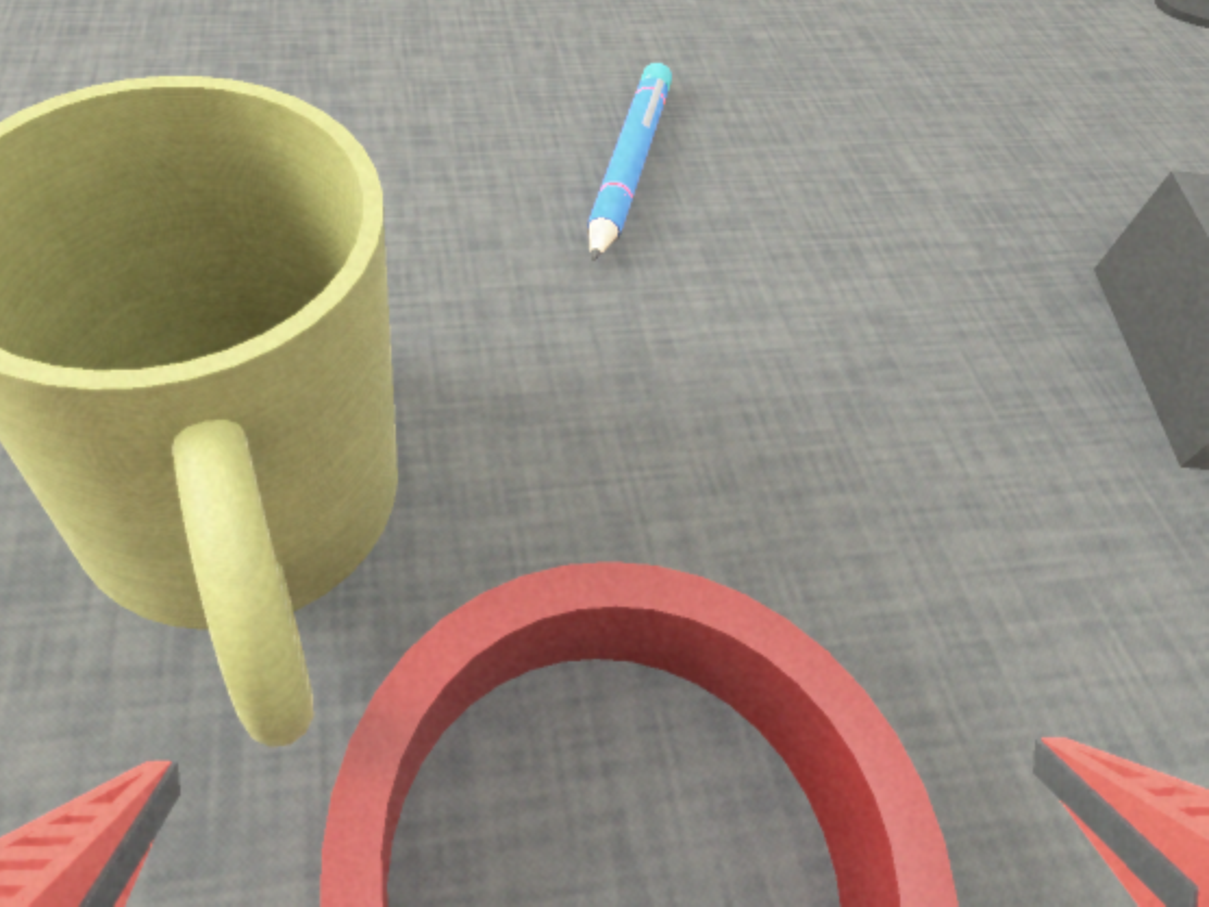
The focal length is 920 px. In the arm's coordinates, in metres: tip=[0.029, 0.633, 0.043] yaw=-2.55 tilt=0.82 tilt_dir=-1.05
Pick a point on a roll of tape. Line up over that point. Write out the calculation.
Roll of tape: pixel (686, 644)
Going straight down, the gripper lands at: (553, 870)
Error right in the image ≈ 0.024 m
Error up in the image ≈ 0.034 m
Image right, in the arm's axes = (cos(yaw), sin(yaw)) = (cos(-2.55), sin(-2.55)) = (-0.830, -0.558)
Image up, in the arm's axes = (-sin(yaw), cos(yaw)) = (0.558, -0.830)
Move = error right × image right + error up × image up = 0.024 × (-0.830, -0.558) + 0.034 × (0.558, -0.830) = (-0.001, -0.042) m
Target = tip + move = (0.029, 0.633) + (-0.001, -0.042) = (0.028, 0.591) m
Length of the move = √((-0.001)² + (-0.042)²) = 0.042 m
Lined up before moving (within 0.02 m)? 0.042 ≥ 0.02, so no
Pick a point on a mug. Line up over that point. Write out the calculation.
Mug: pixel (168, 277)
Going straight down, the gripper lands at: (553, 870)
Error right in the image ≈ -0.078 m
Error up in the image ≈ 0.104 m
Image right, in the arm's axes = (cos(yaw), sin(yaw)) = (cos(-2.55), sin(-2.55)) = (-0.830, -0.558)
Image up, in the arm's axes = (-sin(yaw), cos(yaw)) = (0.558, -0.830)
Move = error right × image right + error up × image up = -0.078 × (-0.830, -0.558) + 0.104 × (0.558, -0.830) = (0.123, -0.043) m
Target = tip + move = (0.029, 0.633) + (0.123, -0.043) = (0.152, 0.590) m
Length of the move = √(0.123² + (-0.043)²) = 0.130 m
Lined up before moving (within 0.02 m)? 0.130 ≥ 0.02, so no
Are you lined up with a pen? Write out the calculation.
Pen: pixel (627, 159)
Going straight down, the gripper lands at: (553, 870)
Error right in the image ≈ 0.028 m
Error up in the image ≈ 0.178 m
Image right, in the arm's axes = (cos(yaw), sin(yaw)) = (cos(-2.55), sin(-2.55)) = (-0.830, -0.558)
Image up, in the arm's axes = (-sin(yaw), cos(yaw)) = (0.558, -0.830)
Move = error right × image right + error up × image up = 0.028 × (-0.830, -0.558) + 0.178 × (0.558, -0.830) = (0.076, -0.163) m
Target = tip + move = (0.029, 0.633) + (0.076, -0.163) = (0.105, 0.470) m
Length of the move = √(0.076² + (-0.163)²) = 0.180 m
Lined up (within 0.02 m)? 0.180 ≥ 0.02, so no
